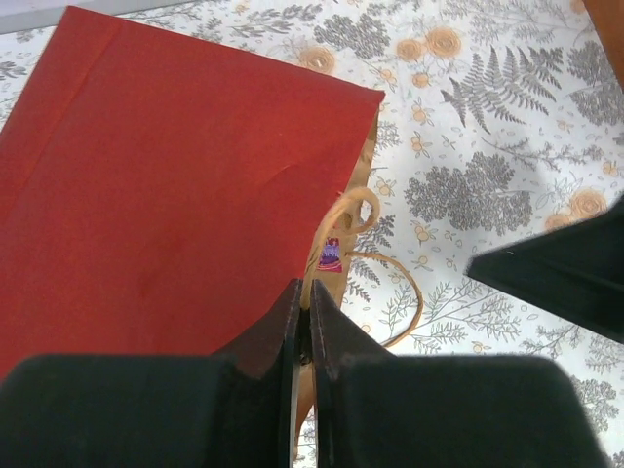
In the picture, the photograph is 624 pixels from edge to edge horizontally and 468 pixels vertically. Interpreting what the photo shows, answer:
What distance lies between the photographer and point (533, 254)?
20.1 centimetres

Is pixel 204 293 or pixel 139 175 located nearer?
pixel 204 293

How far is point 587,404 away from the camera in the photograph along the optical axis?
0.35 m

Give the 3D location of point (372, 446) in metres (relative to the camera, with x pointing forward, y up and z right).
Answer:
(0.030, -0.017, 0.005)

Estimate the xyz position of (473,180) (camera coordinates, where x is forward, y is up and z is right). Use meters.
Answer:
(0.392, 0.061, 0.165)

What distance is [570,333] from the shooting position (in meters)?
0.36

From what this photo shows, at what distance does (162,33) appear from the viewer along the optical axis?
0.27 m

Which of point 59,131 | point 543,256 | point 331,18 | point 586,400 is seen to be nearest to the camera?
point 543,256

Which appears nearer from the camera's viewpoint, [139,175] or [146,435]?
[146,435]

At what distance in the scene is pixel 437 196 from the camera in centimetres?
38.7

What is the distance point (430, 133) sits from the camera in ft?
1.32

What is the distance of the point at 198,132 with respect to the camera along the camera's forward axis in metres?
0.23

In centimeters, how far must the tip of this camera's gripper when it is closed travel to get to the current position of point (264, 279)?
5.3

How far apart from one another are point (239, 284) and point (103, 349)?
3.17 inches

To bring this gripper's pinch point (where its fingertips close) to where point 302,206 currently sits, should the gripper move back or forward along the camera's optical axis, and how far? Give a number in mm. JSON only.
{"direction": "forward", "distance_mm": 61}

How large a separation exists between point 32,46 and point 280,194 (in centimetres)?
39.9

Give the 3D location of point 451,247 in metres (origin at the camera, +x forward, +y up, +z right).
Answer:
(0.376, -0.007, 0.137)

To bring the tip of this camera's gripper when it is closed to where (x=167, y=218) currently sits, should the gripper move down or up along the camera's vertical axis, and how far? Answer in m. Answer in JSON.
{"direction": "up", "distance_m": 0.030}

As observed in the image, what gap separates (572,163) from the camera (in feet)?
1.31

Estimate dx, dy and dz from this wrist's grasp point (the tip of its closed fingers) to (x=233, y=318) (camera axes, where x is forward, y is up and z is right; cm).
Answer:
(4.3, -2.1, -3.7)

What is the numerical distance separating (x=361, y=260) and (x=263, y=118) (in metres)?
0.19

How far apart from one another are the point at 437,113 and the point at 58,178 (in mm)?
355

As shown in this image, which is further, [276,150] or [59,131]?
[59,131]

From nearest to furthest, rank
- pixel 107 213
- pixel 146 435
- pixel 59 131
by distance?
1. pixel 146 435
2. pixel 107 213
3. pixel 59 131

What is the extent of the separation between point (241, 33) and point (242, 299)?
0.35m

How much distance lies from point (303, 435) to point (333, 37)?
41.4 centimetres

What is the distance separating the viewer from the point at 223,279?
7.87 inches
